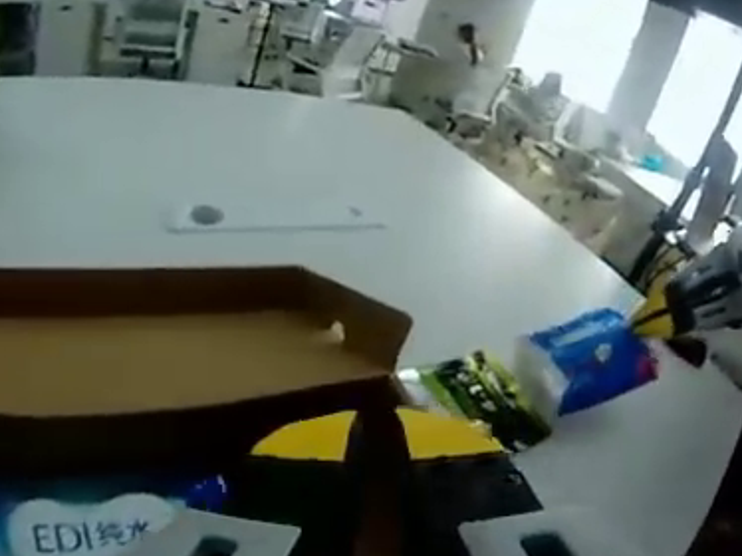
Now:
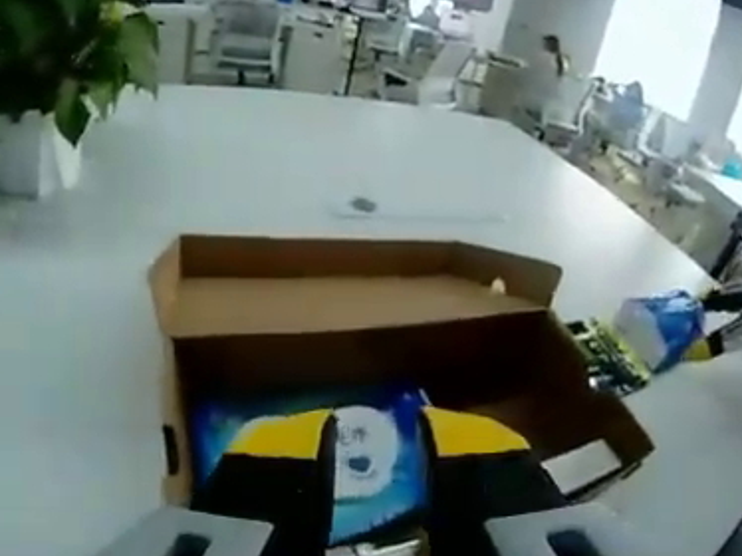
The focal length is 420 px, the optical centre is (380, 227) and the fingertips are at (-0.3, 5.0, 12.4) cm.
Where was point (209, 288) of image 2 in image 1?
[3, 333]
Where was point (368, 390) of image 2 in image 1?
[157, 473]
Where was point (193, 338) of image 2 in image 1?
out of view
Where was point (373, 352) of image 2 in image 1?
[173, 425]
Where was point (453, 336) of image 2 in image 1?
[261, 412]
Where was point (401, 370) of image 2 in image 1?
[198, 449]
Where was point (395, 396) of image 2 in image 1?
[187, 484]
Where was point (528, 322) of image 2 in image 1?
[363, 390]
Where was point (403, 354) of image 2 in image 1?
[204, 429]
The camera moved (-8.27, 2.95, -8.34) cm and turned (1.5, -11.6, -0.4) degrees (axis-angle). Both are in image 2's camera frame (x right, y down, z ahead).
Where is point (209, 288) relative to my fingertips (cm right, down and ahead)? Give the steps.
In image 1: (3, 333)
Lens distortion: too large to triangulate
Depth by eye ≈ 33.0 cm
Right of the camera ≈ -14.4 cm
Down from the camera ≈ 5.2 cm
From the fingertips = (right, down, depth) - fingertips = (-14.4, 5.2, 33.0) - (-0.3, 5.0, 12.4) = (-14.1, 0.2, 20.6) cm
Between the fingers? no
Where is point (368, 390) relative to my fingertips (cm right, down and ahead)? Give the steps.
In image 1: (157, 473)
Lens distortion: too large to triangulate
Depth by eye ≈ 29.4 cm
Right of the camera ≈ -0.9 cm
Down from the camera ≈ 12.0 cm
From the fingertips = (right, down, depth) - fingertips = (-0.9, 12.0, 29.4) - (-0.3, 5.0, 12.4) = (-0.6, 7.0, 17.0) cm
Between the fingers? no
